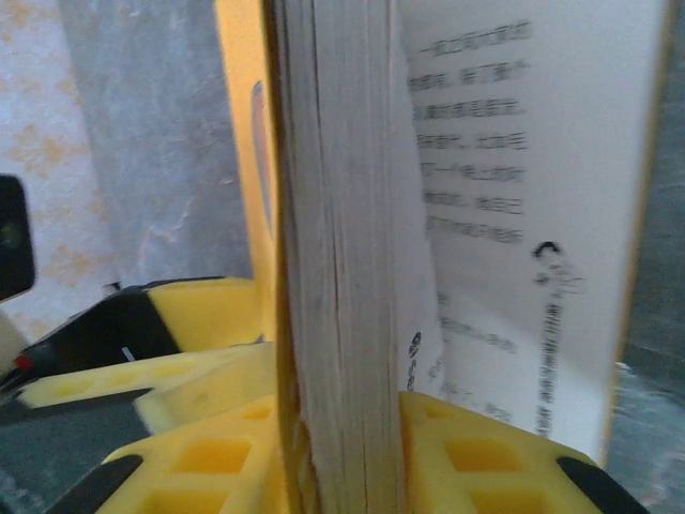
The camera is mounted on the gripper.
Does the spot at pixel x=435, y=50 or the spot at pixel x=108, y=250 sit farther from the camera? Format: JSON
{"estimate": "spot at pixel x=108, y=250"}
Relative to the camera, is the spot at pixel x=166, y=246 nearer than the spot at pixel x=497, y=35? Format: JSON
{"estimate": false}
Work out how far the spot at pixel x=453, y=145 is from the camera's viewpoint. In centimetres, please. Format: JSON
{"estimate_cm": 11.4}
